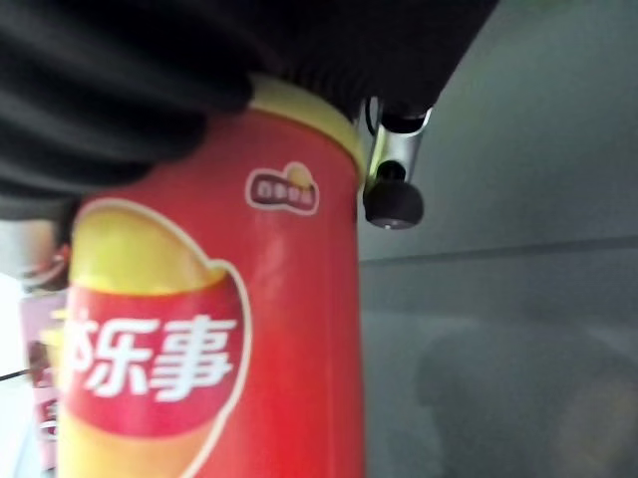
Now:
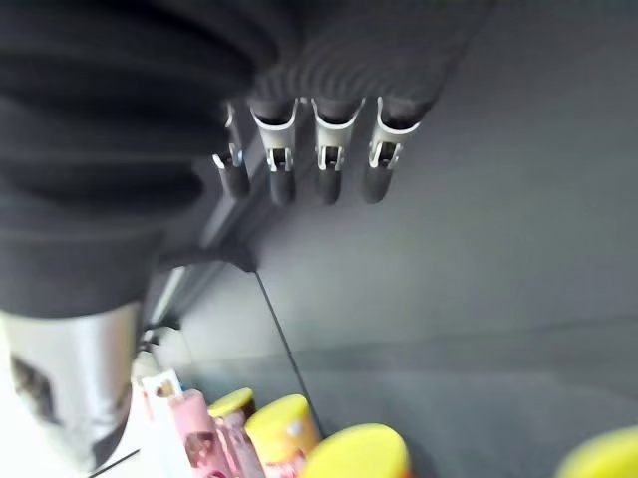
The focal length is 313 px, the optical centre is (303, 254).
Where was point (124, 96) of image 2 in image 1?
on the gripper
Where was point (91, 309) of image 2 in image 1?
on the gripper
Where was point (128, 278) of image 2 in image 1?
on the gripper
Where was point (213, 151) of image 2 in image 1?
on the gripper
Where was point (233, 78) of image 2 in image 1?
on the gripper
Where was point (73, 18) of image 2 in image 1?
on the gripper
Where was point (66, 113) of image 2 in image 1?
on the gripper
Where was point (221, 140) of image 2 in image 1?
on the gripper
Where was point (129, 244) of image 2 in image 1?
on the gripper
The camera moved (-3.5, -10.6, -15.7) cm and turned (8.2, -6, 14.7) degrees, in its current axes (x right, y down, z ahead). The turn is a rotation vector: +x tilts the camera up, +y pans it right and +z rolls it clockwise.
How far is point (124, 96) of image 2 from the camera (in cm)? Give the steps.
Same point in image 1: it moves with the camera, so can't triangulate
Depth ≈ 4.9 cm
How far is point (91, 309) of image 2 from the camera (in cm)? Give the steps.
Same point in image 1: it moves with the camera, so can't triangulate
Depth ≈ 8.0 cm
